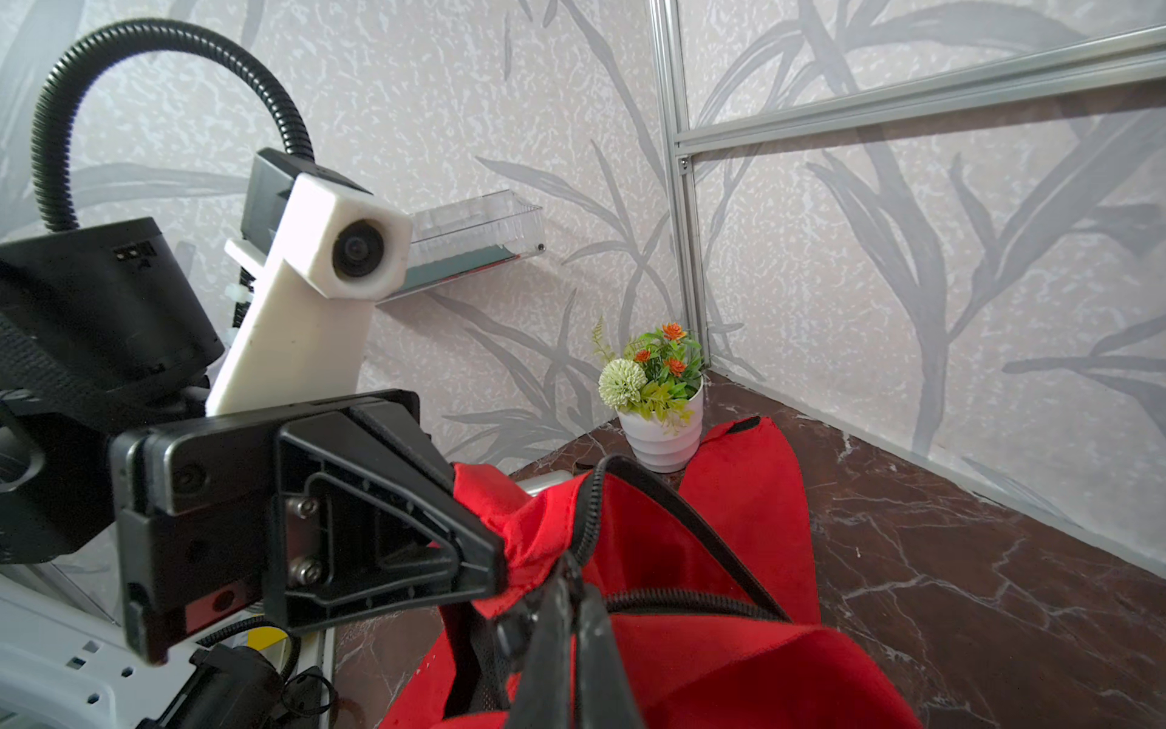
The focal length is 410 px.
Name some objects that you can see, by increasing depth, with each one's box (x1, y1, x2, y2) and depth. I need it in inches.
1. clear acrylic shelf: [383, 190, 545, 301]; 19.6 in
2. potted flower plant: [592, 318, 703, 473]; 20.6 in

